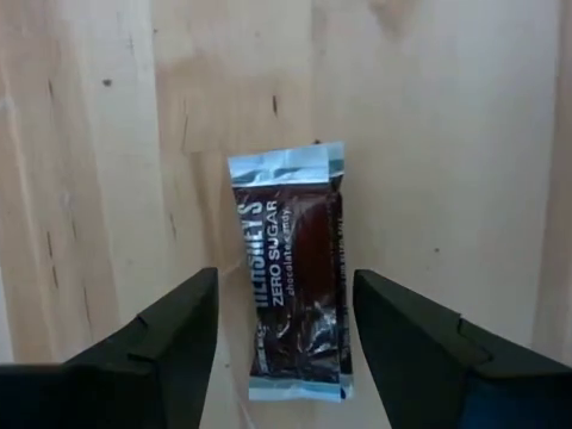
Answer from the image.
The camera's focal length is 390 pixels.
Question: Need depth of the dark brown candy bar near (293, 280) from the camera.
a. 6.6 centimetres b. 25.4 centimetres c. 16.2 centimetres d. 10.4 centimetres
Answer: d

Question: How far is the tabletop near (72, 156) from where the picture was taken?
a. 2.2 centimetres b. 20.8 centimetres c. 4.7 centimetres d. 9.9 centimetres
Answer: d

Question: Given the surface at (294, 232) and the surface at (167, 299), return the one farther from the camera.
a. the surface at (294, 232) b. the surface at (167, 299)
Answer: a

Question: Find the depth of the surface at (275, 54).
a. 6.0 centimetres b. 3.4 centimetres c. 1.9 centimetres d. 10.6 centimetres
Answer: d

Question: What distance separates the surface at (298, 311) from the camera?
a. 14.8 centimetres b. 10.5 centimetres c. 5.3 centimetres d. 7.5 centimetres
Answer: b

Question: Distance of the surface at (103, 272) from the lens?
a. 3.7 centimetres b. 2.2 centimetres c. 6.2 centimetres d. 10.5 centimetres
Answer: d

